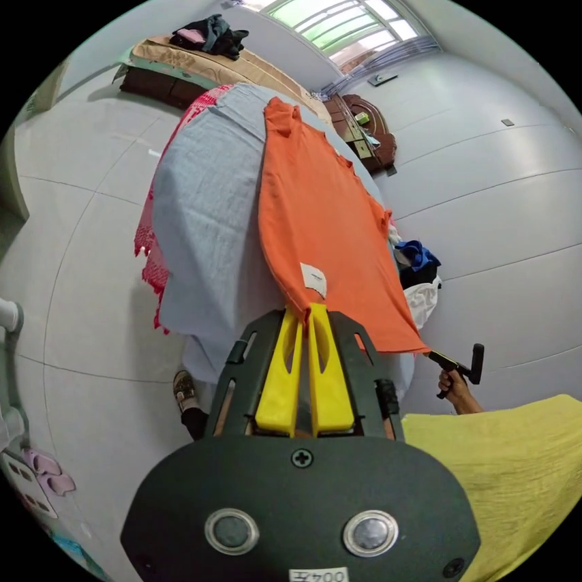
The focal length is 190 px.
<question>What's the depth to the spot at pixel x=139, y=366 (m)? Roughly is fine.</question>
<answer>About 0.88 m</answer>
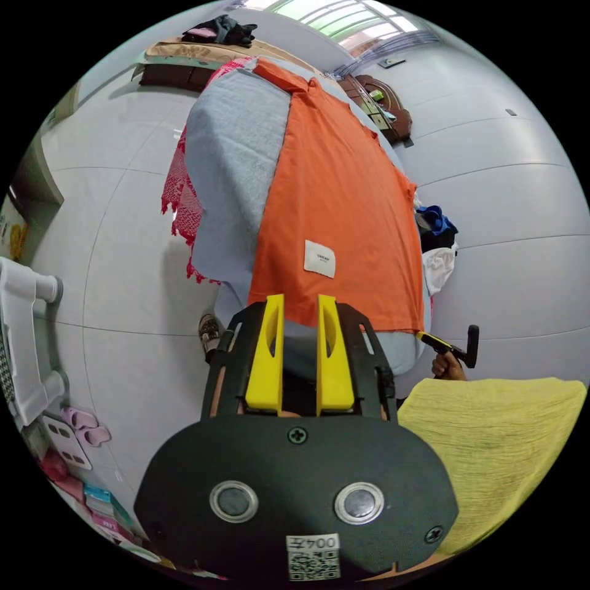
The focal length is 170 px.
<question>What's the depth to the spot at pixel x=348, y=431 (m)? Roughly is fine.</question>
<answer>About 0.05 m</answer>
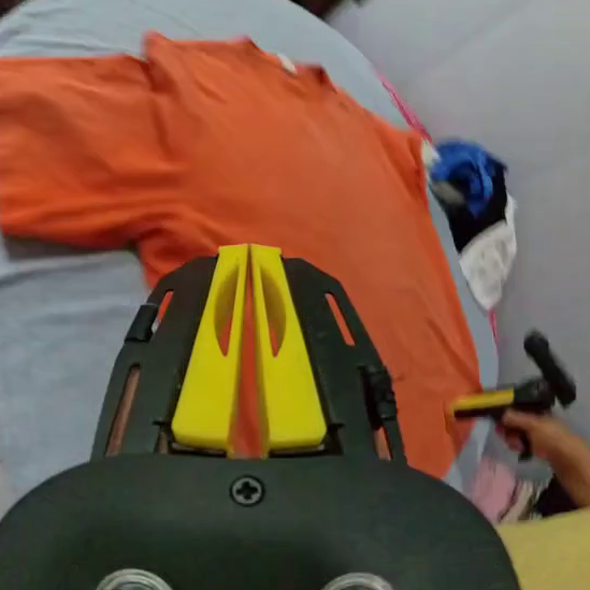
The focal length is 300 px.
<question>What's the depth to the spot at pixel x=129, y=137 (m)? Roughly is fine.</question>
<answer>About 0.29 m</answer>
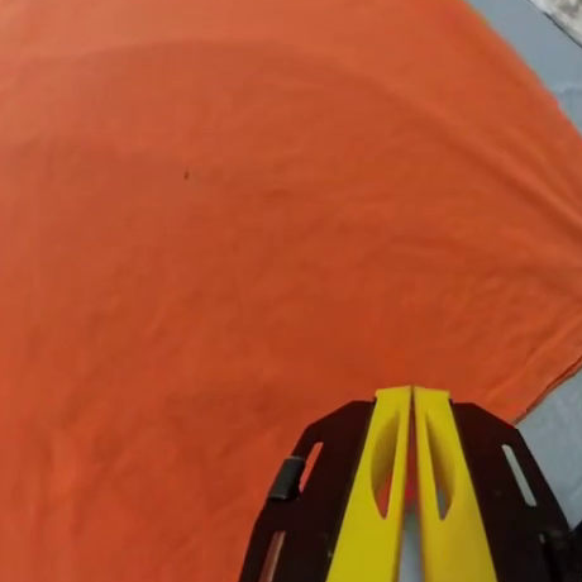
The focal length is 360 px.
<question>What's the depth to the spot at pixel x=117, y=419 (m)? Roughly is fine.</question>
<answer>About 0.18 m</answer>
